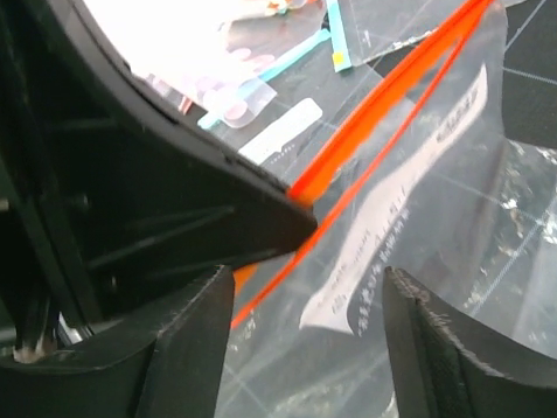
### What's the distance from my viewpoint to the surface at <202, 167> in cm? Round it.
~13 centimeters

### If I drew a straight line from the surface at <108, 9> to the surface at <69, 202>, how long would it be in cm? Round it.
~59 centimeters

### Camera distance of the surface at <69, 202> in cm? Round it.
~12 centimeters

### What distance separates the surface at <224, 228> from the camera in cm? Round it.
~15 centimeters

